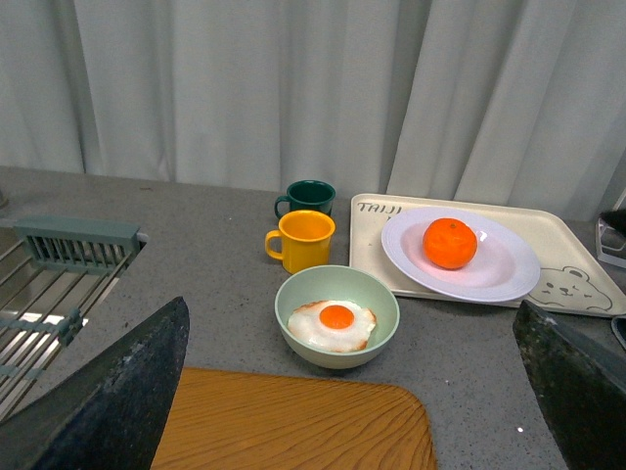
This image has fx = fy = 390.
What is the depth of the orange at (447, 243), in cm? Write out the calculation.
Physical span ≈ 7.3 cm
Opposite edges: (423, 243), (476, 243)
Span in the image = 476 - 423 = 53 px
Distance = focal length · physical span / span in the image = 390 · 7.3 / 53 = 53.7 cm
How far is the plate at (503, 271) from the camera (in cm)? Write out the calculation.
Physical span ≈ 22.7 cm
Opposite edges: (382, 228), (537, 280)
Span in the image = √((537 - 382)² + (280 - 228)²) = 163 px
Distance = focal length · physical span / span in the image = 390 · 22.7 / 163 = 54.3 cm
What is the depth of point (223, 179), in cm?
76.0
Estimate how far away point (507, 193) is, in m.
0.709
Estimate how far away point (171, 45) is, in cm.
63.4
